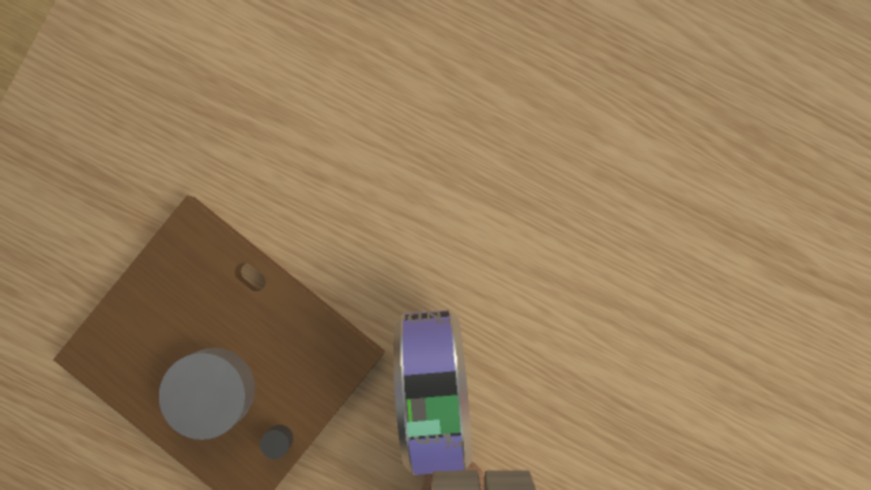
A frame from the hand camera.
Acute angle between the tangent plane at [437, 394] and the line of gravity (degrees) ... 79
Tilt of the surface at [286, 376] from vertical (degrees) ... 90
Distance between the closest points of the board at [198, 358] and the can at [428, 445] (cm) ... 1.2
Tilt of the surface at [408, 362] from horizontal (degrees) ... 32
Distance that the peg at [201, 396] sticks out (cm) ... 1.7
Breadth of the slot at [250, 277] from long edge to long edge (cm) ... 1.2
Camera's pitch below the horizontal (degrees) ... 89
